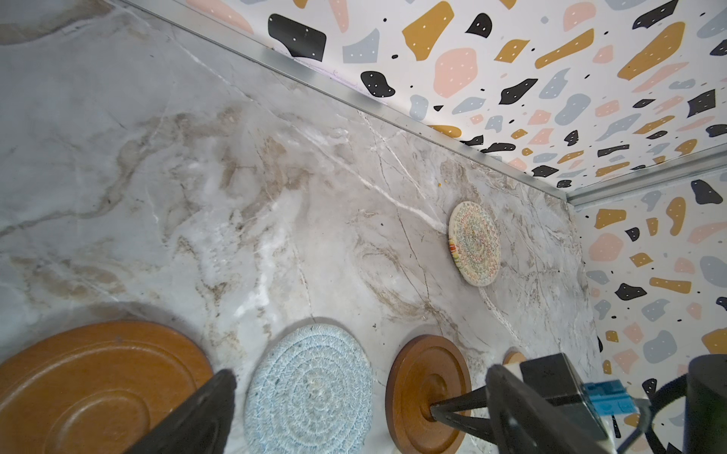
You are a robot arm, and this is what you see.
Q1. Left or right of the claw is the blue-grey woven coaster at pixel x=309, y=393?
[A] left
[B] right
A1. A

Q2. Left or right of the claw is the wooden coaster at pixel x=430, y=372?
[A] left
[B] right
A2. B

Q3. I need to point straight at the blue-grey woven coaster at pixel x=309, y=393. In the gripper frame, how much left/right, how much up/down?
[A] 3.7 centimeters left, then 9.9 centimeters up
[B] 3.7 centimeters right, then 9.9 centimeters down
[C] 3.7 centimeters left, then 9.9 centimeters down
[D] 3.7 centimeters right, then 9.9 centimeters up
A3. C

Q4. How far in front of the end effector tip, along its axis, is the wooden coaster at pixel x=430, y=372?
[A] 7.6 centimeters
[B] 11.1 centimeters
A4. B

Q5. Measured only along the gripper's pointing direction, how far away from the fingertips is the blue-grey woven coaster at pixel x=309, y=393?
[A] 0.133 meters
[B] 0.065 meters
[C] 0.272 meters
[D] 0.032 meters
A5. B

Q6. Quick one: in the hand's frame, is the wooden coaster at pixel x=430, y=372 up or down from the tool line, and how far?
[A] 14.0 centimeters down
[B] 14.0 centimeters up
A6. A

